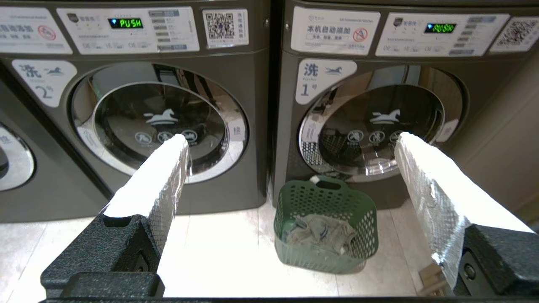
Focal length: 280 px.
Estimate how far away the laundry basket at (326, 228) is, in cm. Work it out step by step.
Real size: about 38.5 cm
Edges: (319, 270), (336, 179)
Size in pixels = sqrt((336 - 319)^2 + (270 - 179)^2) = 93 px
Distance = focal length * real size / size in pixels = 280 * 38.5 / 93 = 115.9 cm
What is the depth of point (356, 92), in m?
0.79
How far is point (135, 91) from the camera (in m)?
0.78
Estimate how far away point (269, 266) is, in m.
1.20
